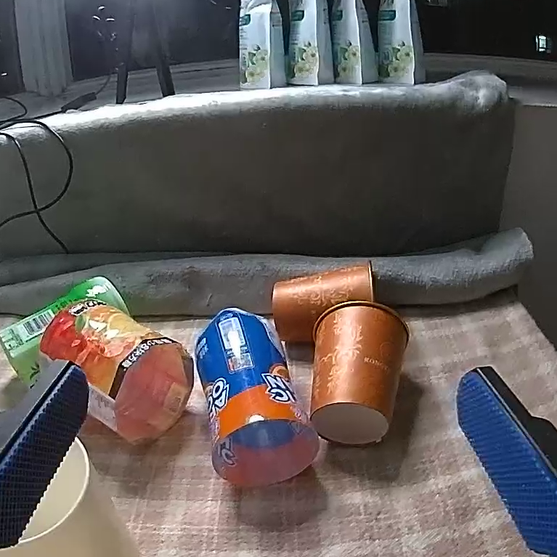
If the picture were reflected across its vertical centre line, is the blue-and-orange printed cup near (256, 405) then to the left or right of the copper paper cup near (356, 370)?
Right.
Which direction, left or right, is a sideways-moving arm going if it passes over the blue-and-orange printed cup near (256, 405) before the copper paper cup near (356, 370)?
Right.
Which side should I shove the red-orange printed cup near (128, 384) from, right or left, so it slides out of the frame across the more distant side edge?
Left.
From the camera's view, which side of the green printed cup near (26, 340) should I push, left or right, to slide it toward the red-orange printed cup near (128, 384)?
Left.
Trimming the picture strip by strip from its bottom, does the blue-and-orange printed cup near (256, 405) survive longer than the cream paper cup near (70, 537)?
Yes.
In a nearest-first ordering of the cream paper cup near (70, 537) and the red-orange printed cup near (128, 384) by distance from the camera, would placing the red-orange printed cup near (128, 384) first be correct or wrong?
Wrong.
